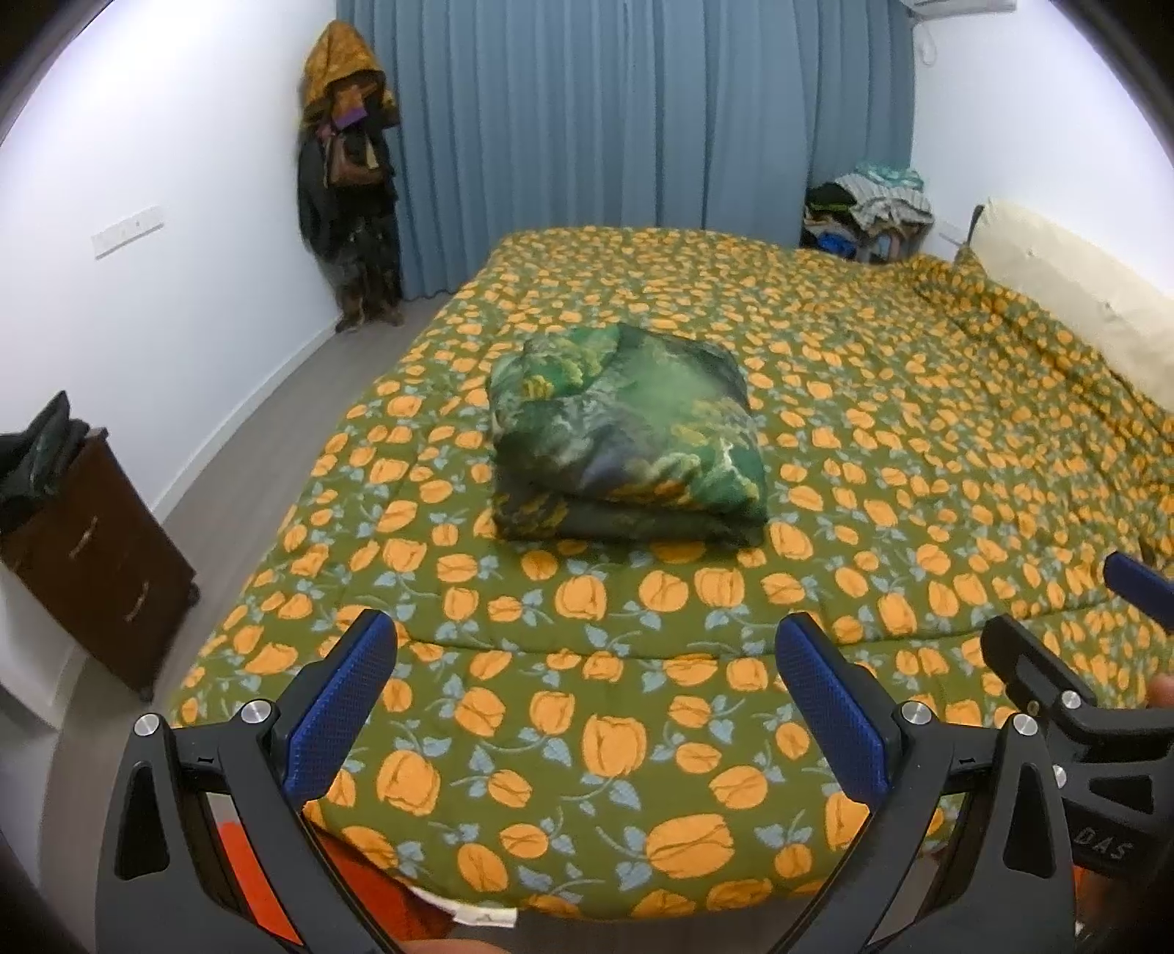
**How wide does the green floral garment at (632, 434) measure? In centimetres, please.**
23.1

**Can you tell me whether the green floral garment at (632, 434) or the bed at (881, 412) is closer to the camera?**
green floral garment

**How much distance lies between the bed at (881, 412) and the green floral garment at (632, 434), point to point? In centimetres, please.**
47.9

